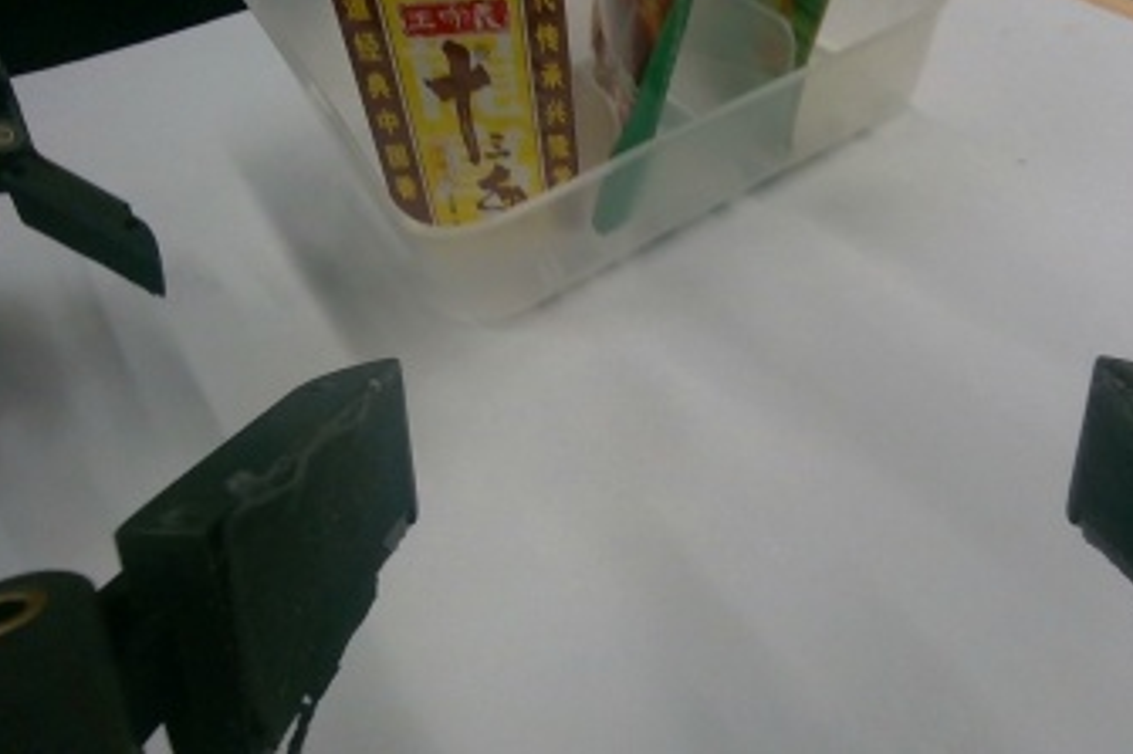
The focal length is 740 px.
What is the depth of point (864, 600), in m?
0.184
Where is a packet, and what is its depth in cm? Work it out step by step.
Location: (448, 5)
Endpoints: (358, 87), (570, 68)
Size in the image = √((570 − 358)² + (87 − 68)²) = 213 px
Physical size ≈ 5.9 cm
Distance = focal length × physical size ÷ size in the image = 740 × 5.9 ÷ 213 = 20.5 cm
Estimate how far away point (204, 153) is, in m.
0.321
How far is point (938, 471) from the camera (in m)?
0.206
